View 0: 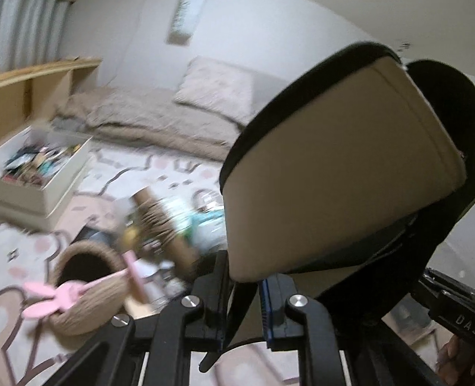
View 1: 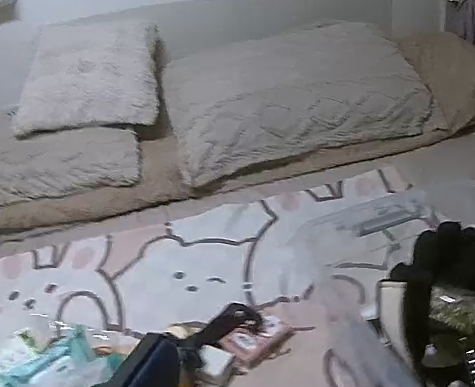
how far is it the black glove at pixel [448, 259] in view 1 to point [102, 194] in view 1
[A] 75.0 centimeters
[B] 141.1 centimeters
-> A
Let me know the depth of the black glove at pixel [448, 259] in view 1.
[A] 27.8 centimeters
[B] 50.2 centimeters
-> B
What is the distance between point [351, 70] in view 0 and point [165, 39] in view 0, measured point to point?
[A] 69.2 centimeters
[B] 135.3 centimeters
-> B
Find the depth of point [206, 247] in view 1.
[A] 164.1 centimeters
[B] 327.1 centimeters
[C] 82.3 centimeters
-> C
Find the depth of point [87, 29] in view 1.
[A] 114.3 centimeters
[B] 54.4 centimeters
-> A
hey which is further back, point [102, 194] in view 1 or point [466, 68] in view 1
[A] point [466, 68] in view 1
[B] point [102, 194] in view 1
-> A
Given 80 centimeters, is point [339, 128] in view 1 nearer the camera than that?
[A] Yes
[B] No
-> B
